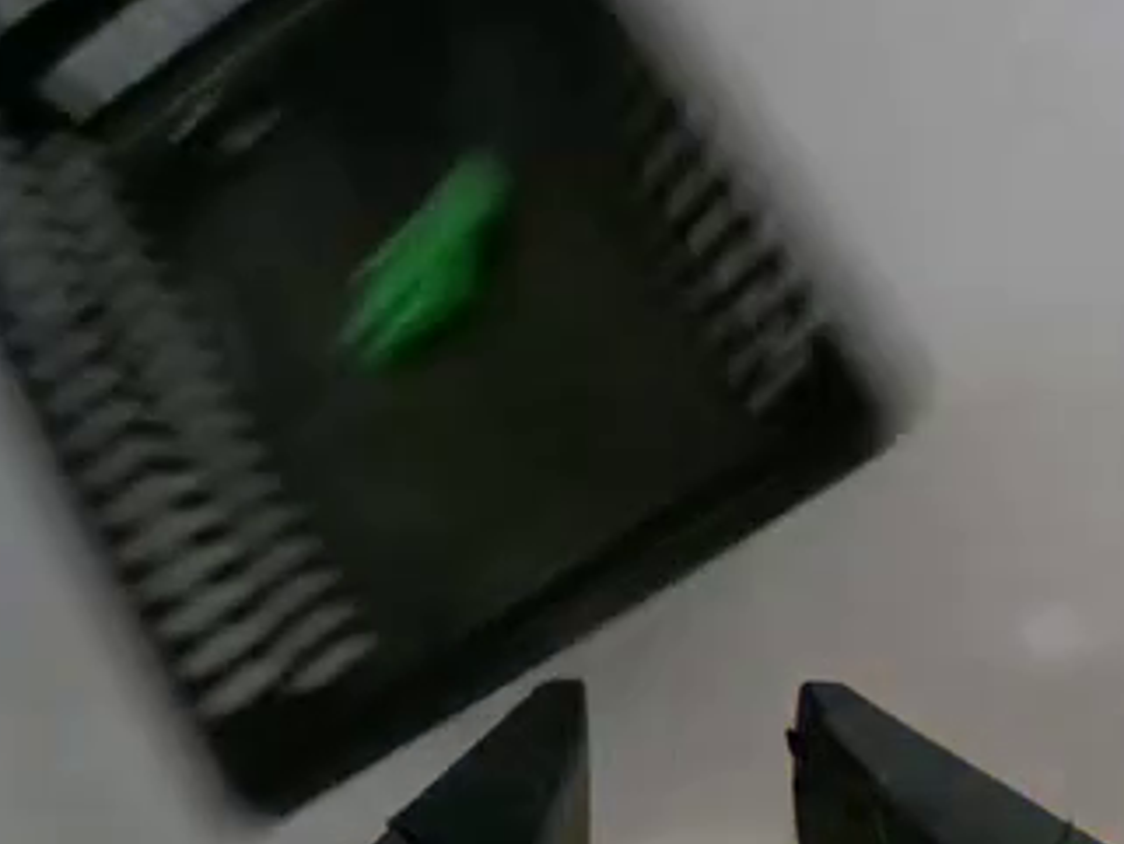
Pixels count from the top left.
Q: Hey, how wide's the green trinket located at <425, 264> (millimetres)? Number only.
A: 19
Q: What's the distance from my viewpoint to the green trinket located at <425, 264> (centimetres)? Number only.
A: 20.2
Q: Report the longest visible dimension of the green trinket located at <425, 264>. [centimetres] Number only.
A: 4.2
